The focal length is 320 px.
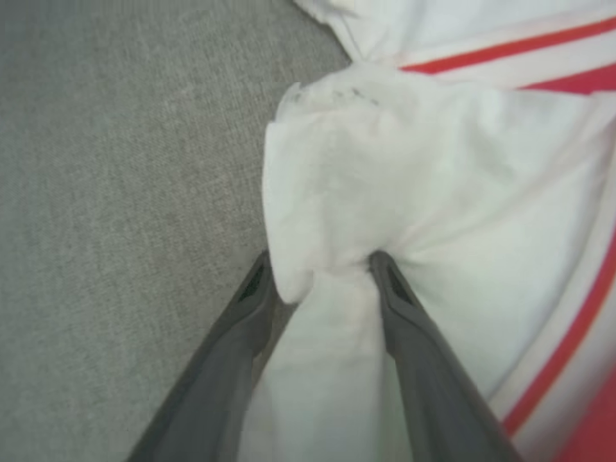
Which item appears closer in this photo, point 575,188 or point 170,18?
point 575,188

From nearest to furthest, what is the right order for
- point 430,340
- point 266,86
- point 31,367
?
point 430,340, point 266,86, point 31,367

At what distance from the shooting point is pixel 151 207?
10.6 centimetres

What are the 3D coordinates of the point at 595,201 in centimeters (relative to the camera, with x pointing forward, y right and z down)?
(8.2, 7.8, -0.8)

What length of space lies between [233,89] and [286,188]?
3.9cm

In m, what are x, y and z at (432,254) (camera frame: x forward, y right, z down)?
(0.091, 0.036, 0.007)

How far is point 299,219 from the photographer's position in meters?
0.089

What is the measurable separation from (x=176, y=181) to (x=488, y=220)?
0.096 m

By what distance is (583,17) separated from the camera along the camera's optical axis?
8.1 centimetres

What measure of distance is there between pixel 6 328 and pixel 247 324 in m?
0.115

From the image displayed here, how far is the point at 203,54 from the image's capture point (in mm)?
101

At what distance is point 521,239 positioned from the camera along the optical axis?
0.085m

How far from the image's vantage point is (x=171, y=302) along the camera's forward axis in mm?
106

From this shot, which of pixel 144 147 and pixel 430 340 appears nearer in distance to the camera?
pixel 430 340

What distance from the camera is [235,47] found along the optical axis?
99 mm

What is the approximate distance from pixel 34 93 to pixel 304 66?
0.105 meters

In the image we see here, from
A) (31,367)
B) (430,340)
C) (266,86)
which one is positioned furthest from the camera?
(31,367)

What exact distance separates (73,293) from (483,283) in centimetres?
13.9

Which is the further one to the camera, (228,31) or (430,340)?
(228,31)

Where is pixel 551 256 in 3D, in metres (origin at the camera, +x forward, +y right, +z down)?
(0.084, 0.067, 0.007)

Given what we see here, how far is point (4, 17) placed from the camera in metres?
0.121

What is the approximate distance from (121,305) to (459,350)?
4.36 inches

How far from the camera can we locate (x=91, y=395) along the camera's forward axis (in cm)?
11.5
